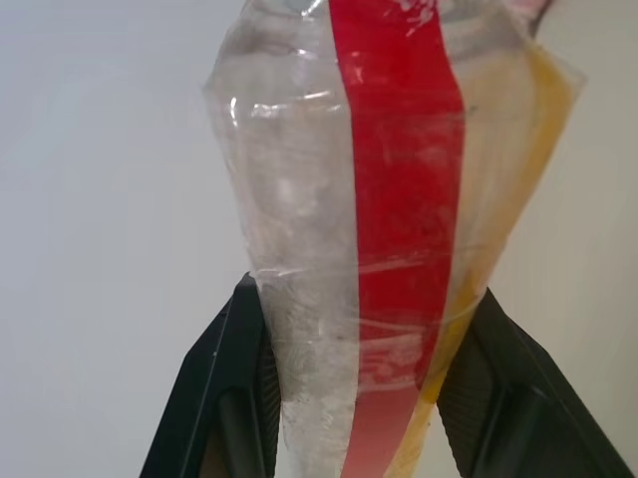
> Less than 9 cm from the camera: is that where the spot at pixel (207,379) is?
Yes
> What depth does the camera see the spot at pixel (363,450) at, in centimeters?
~8.5 cm
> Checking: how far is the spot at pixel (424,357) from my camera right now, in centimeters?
~6.7 cm
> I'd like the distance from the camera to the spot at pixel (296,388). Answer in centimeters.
~7.9 cm
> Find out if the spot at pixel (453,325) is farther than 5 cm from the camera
Yes
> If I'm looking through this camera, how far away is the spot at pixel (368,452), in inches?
~3.4 in
